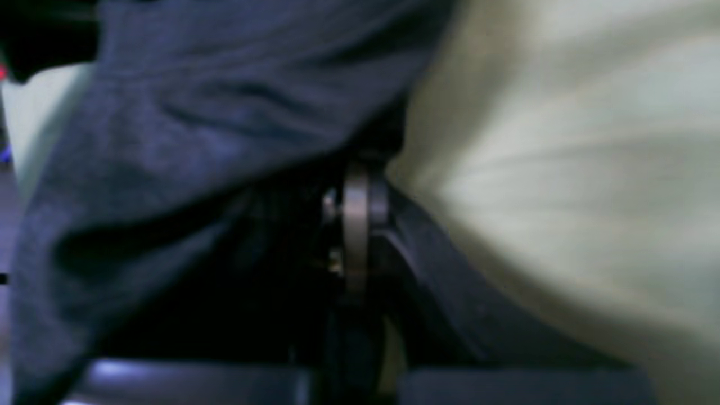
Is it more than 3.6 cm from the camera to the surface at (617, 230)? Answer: yes
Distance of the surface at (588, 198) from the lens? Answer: 8.2 cm
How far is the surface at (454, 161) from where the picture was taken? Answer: 9.9 cm
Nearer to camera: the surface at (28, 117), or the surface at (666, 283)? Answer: the surface at (666, 283)
